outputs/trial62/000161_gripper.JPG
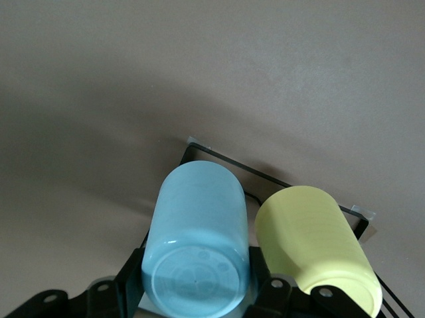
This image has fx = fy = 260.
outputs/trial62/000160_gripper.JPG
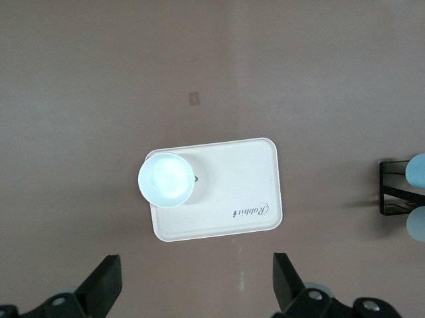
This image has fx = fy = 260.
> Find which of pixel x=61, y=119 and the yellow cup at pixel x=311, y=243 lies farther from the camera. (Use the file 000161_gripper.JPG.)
Between pixel x=61, y=119 and the yellow cup at pixel x=311, y=243, the object deeper in the scene is pixel x=61, y=119.
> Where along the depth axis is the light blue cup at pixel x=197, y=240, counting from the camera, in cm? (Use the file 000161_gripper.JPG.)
The light blue cup at pixel x=197, y=240 has a depth from the camera of 12.5 cm.
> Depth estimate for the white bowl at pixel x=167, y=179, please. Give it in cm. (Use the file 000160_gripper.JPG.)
The white bowl at pixel x=167, y=179 has a depth from the camera of 58.3 cm.
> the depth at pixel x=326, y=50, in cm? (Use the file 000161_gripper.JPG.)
The z-distance from the camera to pixel x=326, y=50 is 25.7 cm.
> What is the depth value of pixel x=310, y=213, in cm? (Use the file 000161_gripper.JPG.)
From the lens, pixel x=310, y=213 is about 19.1 cm away.
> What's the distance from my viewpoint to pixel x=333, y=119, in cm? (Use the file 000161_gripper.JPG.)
Pixel x=333, y=119 appears at a camera distance of 27.7 cm.
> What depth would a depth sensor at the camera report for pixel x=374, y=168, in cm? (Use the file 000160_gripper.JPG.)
The camera is separated from pixel x=374, y=168 by 61.3 cm.
